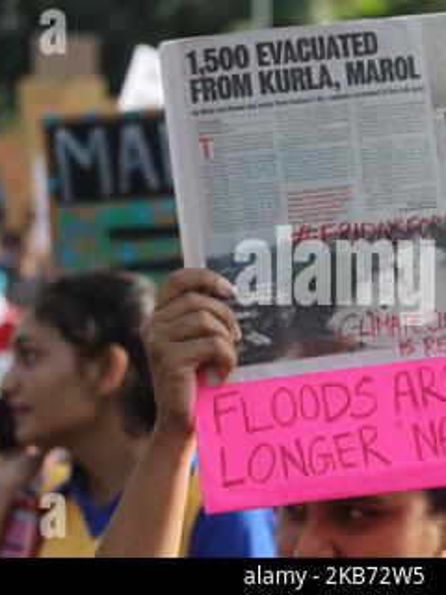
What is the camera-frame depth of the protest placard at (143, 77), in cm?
635.5
